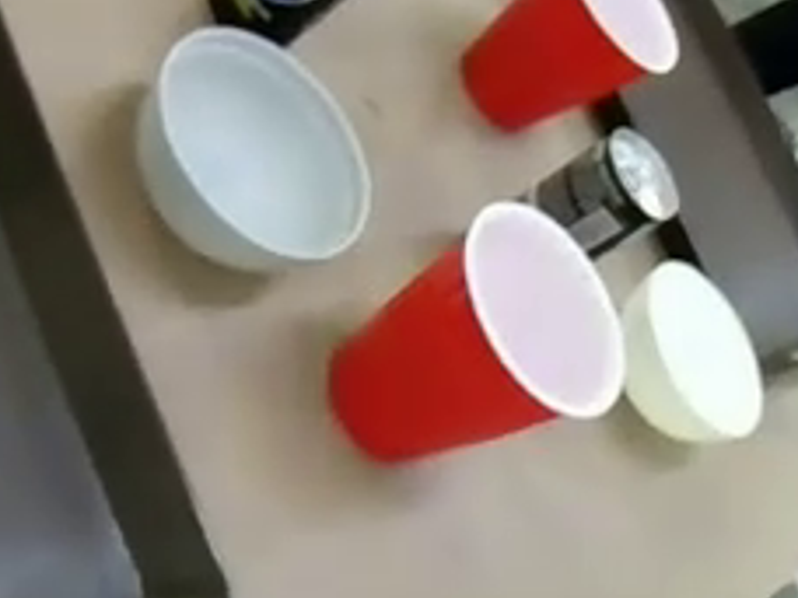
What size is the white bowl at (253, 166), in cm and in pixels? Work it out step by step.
Actual size ≈ 10.9 cm
Edge pixels: (163, 72), (341, 250)
Apparent size = sqrt((341 - 163)^2 + (250 - 72)^2) = 252 px
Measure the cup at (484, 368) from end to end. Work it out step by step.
Actual size ≈ 12.2 cm
Edge pixels: (391, 459), (589, 267)
Apparent size = sqrt((589 - 391)^2 + (459 - 267)^2) = 276 px
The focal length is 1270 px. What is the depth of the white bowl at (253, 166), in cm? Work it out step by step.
Depth = focal length * actual size / apparent size = 1270 * 10.9 / 252 = 54.9 cm
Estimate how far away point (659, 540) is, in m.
0.715
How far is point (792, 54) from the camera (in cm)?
278.6
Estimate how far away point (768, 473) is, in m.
0.855
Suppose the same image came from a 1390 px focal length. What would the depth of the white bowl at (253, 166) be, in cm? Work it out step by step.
Depth = focal length * actual size / apparent size = 1390 * 10.9 / 252 = 60.1 cm
